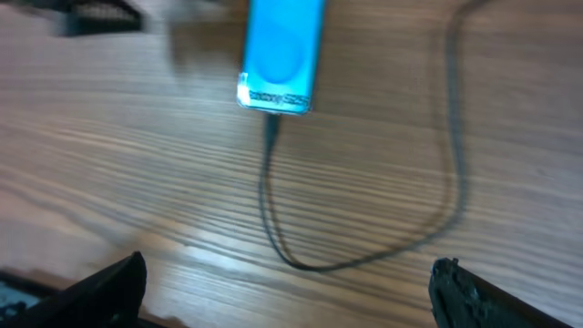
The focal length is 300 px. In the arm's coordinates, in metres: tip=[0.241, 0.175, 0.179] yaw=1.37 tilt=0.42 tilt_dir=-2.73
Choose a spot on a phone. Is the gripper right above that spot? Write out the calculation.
Phone: at (286, 21)
Going straight down, the gripper lands at: (339, 183)
Gap right in the picture ~ -0.050 m
Gap up in the picture ~ 0.149 m
Picture right, in the arm's axes = (cos(yaw), sin(yaw)) = (cos(1.37), sin(1.37)) = (0.199, 0.980)
Picture up, in the arm's axes = (-sin(yaw), cos(yaw)) = (-0.980, 0.199)
Move = gap right * picture right + gap up * picture up = -0.050 * (0.199, 0.980) + 0.149 * (-0.980, 0.199) = (-0.156, -0.019) m
New position = tip + move = (0.241, 0.175) + (-0.156, -0.019) = (0.085, 0.156) m
Length of the move = sqrt((-0.156)**2 + (-0.019)**2) = 0.157 m
Lined up (within 0.02 m)? 0.157 >= 0.02, so no
